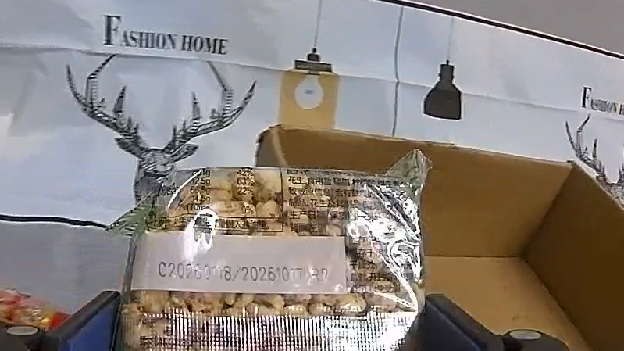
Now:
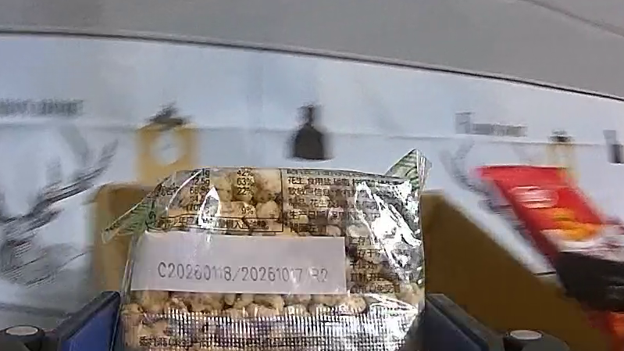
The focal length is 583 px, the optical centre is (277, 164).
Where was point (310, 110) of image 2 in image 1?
[451, 69]
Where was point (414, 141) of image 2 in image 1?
[540, 110]
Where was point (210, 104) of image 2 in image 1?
[354, 54]
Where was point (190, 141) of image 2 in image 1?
[330, 89]
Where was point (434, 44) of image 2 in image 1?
[565, 17]
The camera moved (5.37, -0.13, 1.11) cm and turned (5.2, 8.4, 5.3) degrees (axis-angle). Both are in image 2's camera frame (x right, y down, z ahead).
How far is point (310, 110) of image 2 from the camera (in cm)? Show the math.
Same point in image 1: (451, 69)
Lens distortion: too large to triangulate
Depth ~ 66.8 cm
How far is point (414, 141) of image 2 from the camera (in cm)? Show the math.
Same point in image 1: (540, 110)
Lens distortion: too large to triangulate
Depth ~ 73.4 cm
